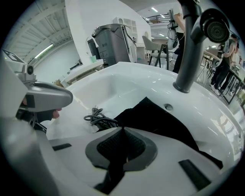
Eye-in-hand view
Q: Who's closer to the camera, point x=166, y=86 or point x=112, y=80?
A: Point x=166, y=86 is closest.
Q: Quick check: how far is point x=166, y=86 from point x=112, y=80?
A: Close to 20.0 cm.
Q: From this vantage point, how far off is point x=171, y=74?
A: It's about 14.4 cm away.
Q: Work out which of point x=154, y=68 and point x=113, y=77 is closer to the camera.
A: Point x=154, y=68, it seems.
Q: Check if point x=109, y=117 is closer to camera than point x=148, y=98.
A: no
